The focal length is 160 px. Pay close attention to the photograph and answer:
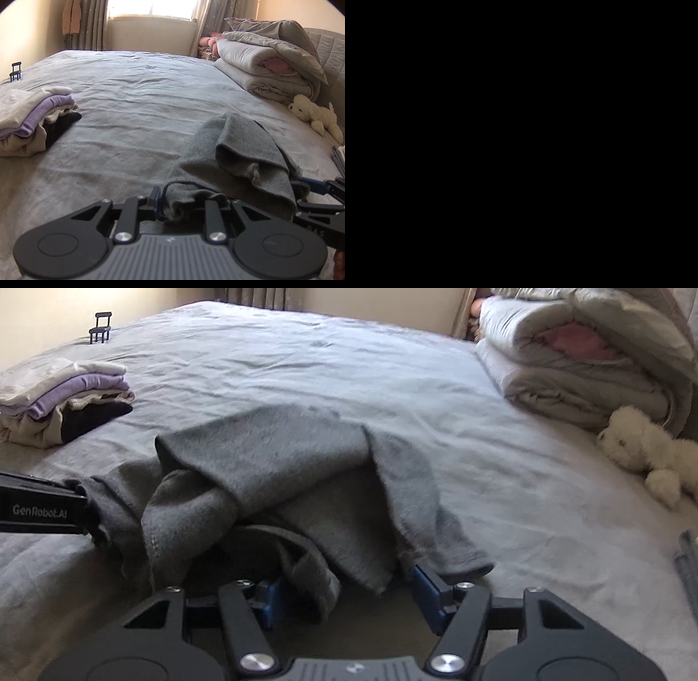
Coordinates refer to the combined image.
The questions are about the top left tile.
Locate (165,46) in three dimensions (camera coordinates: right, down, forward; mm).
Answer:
(-73, -1567, 2049)

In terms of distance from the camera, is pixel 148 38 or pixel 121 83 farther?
pixel 148 38

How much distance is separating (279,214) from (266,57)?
715mm

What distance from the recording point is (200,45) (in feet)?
6.124

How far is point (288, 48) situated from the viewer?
429 mm

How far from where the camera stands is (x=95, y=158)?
210 millimetres

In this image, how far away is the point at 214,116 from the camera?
1.215 ft

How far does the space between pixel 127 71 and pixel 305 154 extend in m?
0.707

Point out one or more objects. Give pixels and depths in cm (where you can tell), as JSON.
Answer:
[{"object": "small black stand", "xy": [16, 72]}, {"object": "white plush toy", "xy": [315, 114]}, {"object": "grey bed sheet", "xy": [134, 97], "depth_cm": 39.2}, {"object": "dark grey garment", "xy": [235, 159], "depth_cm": 14.9}]

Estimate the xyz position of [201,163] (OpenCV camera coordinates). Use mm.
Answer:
(29, 12, 151)

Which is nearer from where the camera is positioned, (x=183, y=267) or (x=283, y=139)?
(x=183, y=267)

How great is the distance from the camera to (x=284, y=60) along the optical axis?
52.1 cm

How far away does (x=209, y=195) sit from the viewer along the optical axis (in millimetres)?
113

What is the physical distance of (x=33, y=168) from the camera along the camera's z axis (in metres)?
0.172

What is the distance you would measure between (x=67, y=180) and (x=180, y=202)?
0.151m

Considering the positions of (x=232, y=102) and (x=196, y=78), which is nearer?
(x=232, y=102)

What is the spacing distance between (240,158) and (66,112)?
0.980 feet

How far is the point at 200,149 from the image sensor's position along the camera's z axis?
0.166 meters
